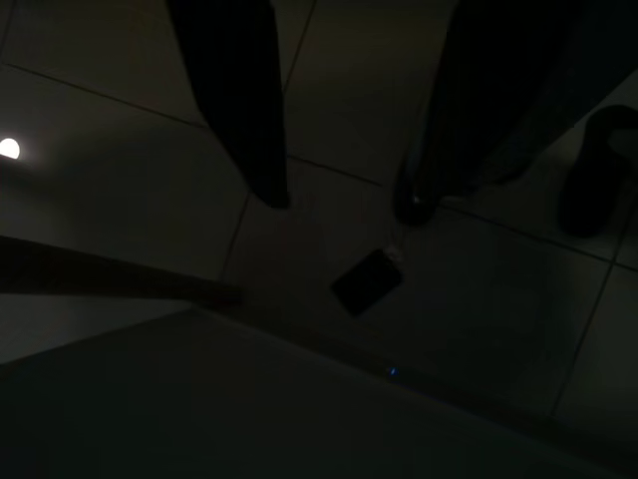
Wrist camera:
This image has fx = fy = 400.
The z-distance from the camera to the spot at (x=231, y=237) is 67.8 cm.
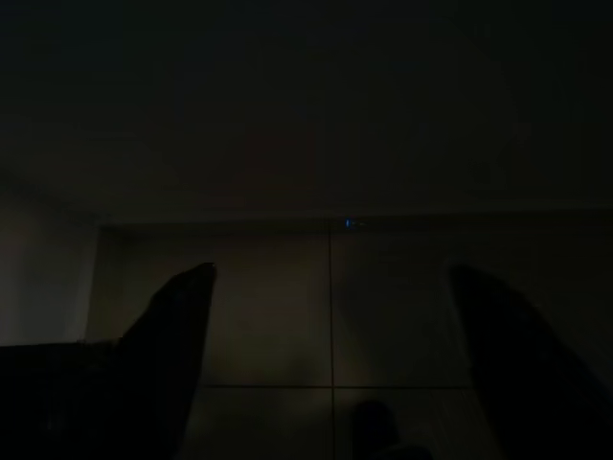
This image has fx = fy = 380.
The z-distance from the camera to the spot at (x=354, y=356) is 62.3 cm.
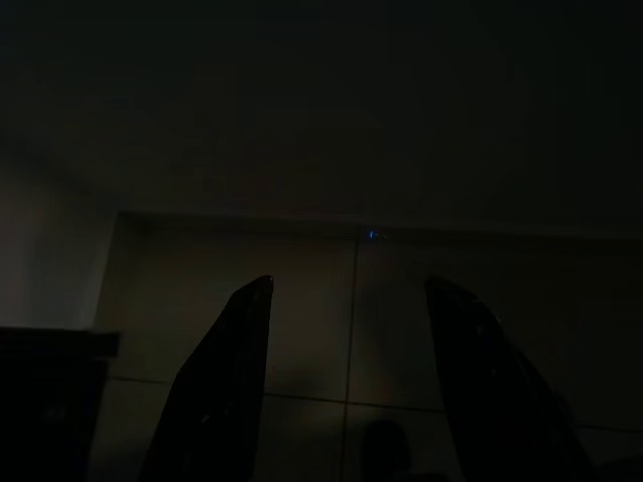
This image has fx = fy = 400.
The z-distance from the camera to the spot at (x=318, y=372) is 62.9 cm.
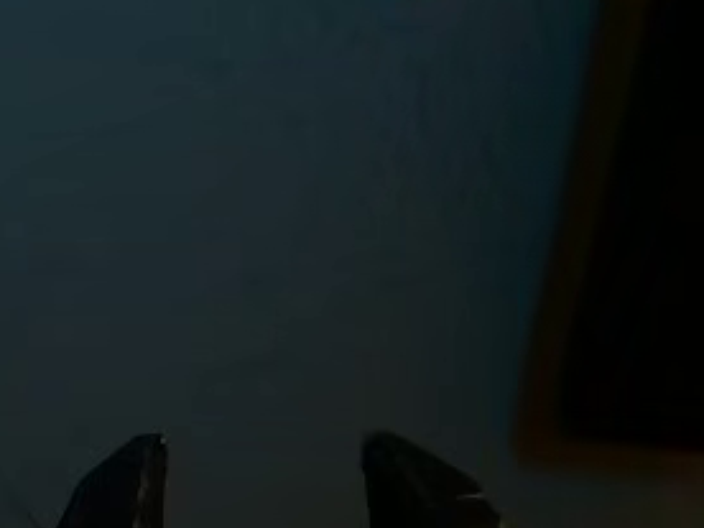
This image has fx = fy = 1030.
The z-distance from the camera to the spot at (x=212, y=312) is 18.6 cm.
